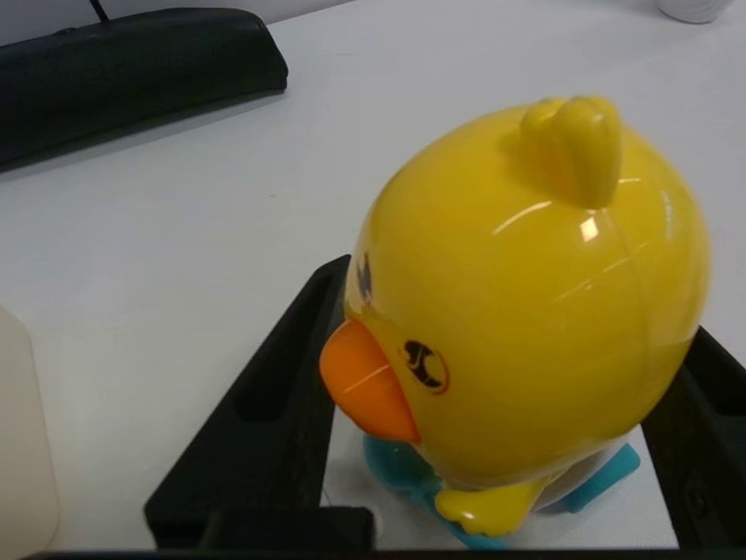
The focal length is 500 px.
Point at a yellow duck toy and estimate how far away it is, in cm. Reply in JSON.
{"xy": [528, 277], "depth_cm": 6.1}
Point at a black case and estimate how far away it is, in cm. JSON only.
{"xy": [41, 96], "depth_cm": 23.1}
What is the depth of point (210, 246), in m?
0.21
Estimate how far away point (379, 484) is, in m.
0.15
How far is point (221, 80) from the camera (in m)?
0.24
